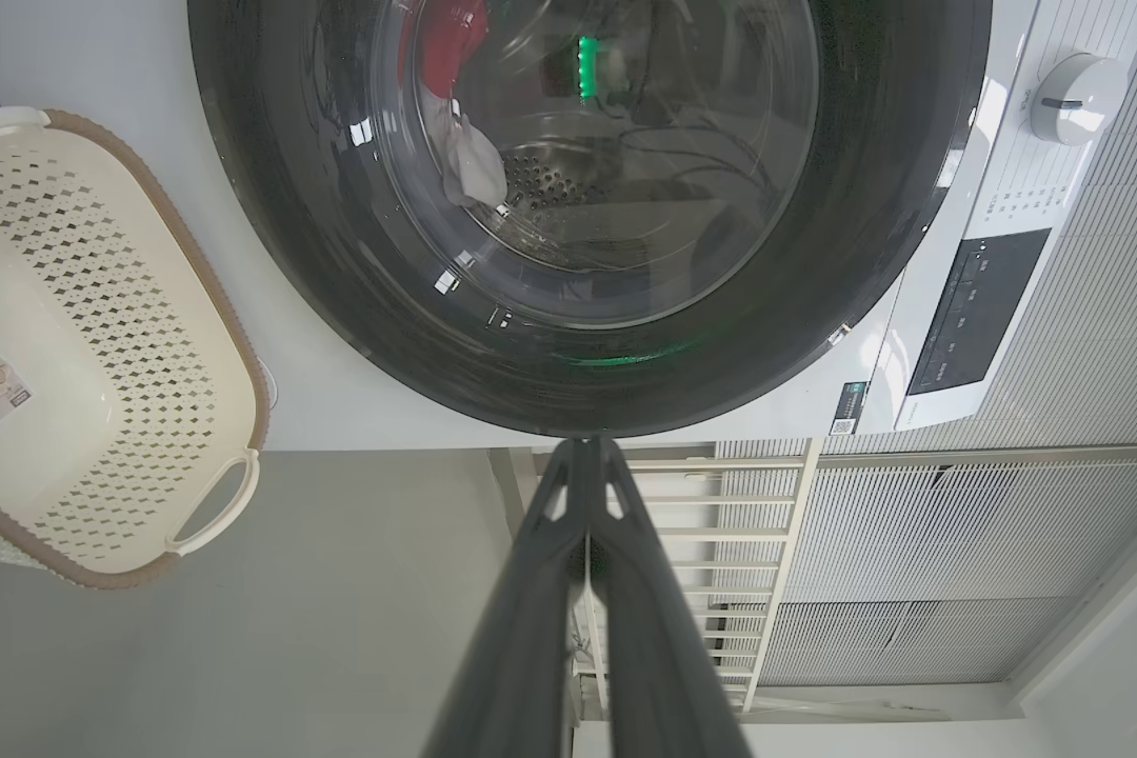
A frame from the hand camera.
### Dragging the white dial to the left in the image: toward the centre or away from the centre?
toward the centre

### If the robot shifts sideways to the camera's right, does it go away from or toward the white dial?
toward

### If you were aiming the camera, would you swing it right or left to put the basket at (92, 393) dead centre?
left

